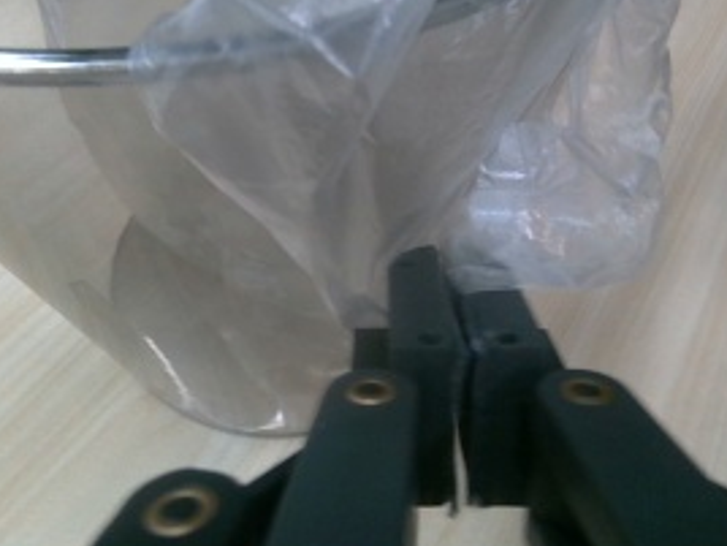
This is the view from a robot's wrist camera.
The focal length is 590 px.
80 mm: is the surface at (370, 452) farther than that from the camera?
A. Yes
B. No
B.
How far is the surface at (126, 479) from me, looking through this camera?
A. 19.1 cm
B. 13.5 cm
A.
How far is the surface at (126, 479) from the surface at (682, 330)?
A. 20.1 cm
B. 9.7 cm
A.
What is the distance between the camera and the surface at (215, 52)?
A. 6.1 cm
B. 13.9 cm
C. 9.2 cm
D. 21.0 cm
A.
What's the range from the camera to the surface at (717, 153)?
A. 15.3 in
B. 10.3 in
B.
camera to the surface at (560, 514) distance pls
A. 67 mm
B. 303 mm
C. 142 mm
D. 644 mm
A.
